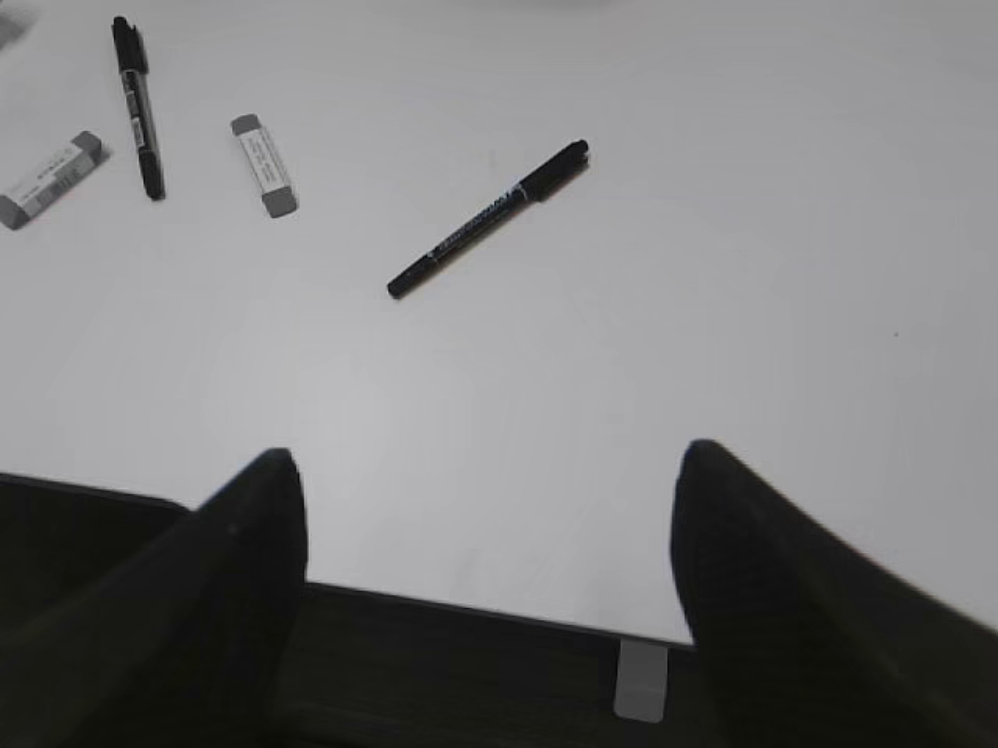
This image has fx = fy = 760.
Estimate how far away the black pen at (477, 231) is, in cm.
41.5
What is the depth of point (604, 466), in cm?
34.0
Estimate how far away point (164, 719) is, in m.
0.07
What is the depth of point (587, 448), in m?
0.34
